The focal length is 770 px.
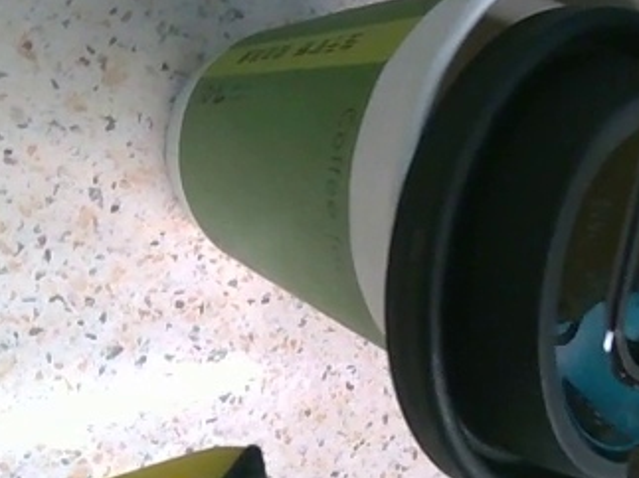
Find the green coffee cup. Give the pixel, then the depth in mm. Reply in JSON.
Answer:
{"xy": [297, 186], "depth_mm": 142}

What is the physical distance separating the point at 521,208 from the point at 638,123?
0.023 meters

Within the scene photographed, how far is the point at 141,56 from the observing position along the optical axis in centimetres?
20.0

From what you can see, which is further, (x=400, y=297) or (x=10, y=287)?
(x=10, y=287)

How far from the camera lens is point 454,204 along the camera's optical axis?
0.106m

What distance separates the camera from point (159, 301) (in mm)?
215

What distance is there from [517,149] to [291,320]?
14.3 cm

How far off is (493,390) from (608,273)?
1.00 inches

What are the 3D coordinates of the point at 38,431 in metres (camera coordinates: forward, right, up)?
(0.203, -0.068, -0.047)

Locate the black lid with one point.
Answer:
(634,265)

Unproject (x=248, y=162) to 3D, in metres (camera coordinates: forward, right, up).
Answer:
(0.160, -0.014, 0.016)

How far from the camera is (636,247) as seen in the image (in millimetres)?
114

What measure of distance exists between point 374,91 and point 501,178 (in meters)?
0.029

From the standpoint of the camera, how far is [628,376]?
4.74 inches

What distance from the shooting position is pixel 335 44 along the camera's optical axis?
0.148 metres

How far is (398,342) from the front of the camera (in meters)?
0.108

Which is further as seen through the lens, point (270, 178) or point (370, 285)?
point (270, 178)

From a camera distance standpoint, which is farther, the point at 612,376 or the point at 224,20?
the point at 224,20

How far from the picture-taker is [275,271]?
0.545 feet
